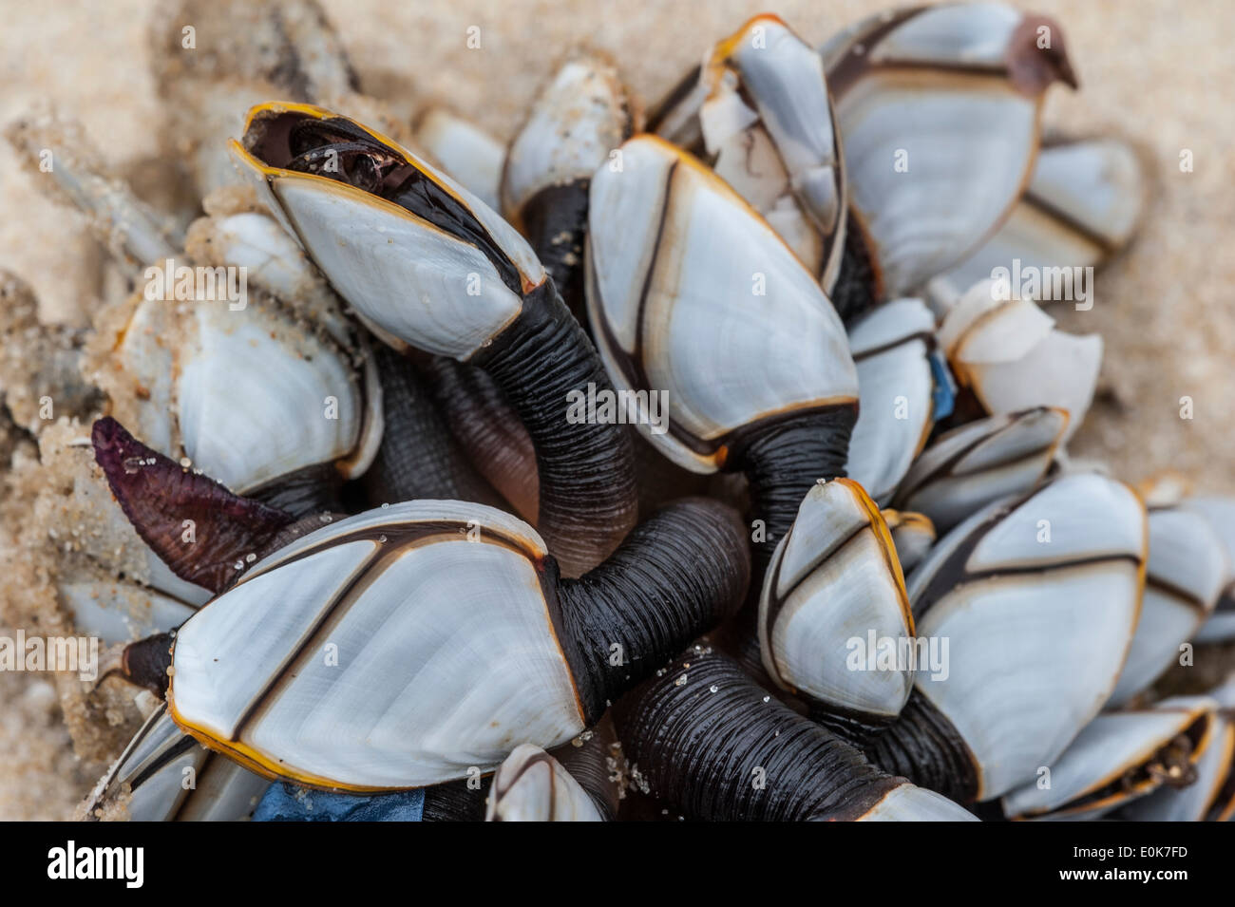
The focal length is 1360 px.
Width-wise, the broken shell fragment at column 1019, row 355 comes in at 0.013 meters.
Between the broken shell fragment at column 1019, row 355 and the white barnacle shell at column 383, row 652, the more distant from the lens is the broken shell fragment.
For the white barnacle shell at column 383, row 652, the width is 0.023 meters.
